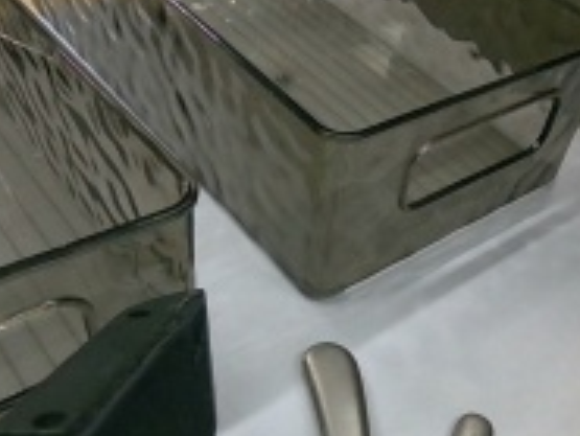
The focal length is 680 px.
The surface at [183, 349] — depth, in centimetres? 9.0 cm
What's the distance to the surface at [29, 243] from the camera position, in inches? 10.6 in
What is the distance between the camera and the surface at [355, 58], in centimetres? 38.5 cm
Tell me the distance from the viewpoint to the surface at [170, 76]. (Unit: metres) 0.285 m
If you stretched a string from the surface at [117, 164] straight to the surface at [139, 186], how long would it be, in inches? 0.6 in
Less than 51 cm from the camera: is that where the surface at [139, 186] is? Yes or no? yes
